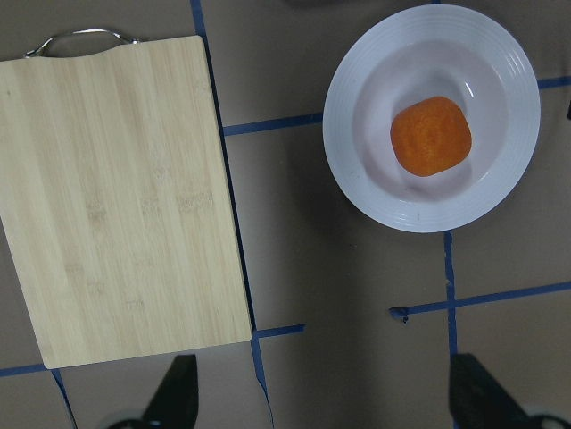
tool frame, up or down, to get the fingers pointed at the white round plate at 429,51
up
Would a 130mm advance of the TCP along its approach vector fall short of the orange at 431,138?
yep
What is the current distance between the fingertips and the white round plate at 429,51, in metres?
0.363m
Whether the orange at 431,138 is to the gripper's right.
yep
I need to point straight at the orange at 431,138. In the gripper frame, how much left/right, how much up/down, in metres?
right 0.122m / up 0.106m
